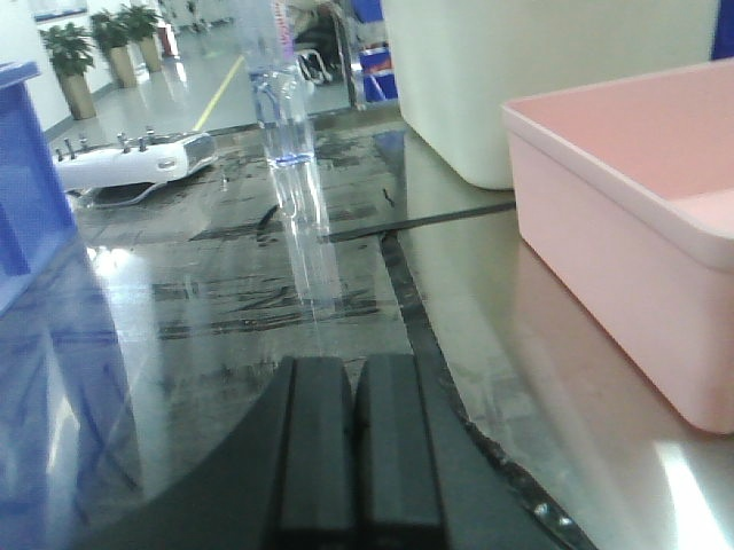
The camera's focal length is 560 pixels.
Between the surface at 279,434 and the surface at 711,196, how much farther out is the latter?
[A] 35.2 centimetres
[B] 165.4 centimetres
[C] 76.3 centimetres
A

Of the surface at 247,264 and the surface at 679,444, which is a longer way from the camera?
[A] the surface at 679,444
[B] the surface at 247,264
B

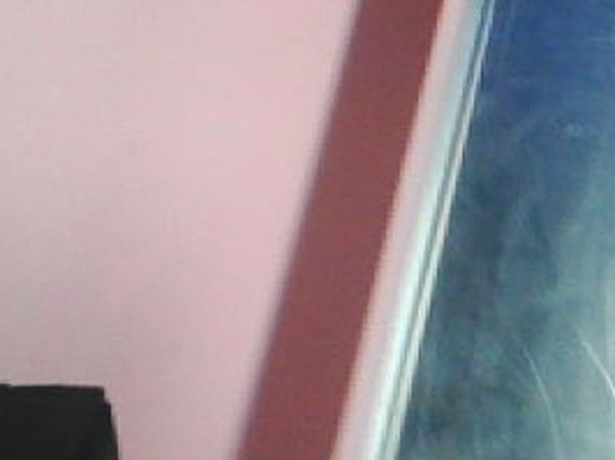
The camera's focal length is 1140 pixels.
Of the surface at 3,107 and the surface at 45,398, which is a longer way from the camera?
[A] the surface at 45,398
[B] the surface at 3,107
B

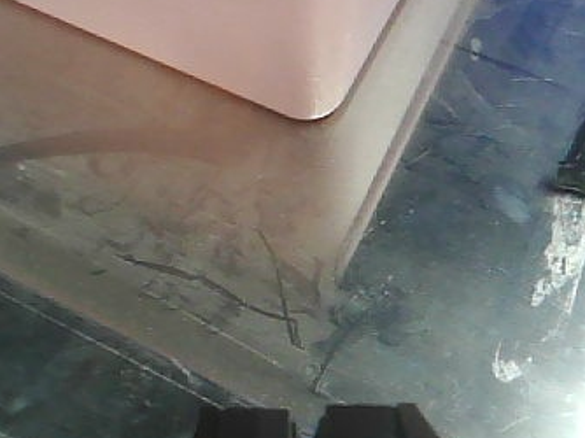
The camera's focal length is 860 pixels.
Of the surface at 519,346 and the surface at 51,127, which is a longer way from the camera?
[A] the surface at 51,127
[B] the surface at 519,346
A

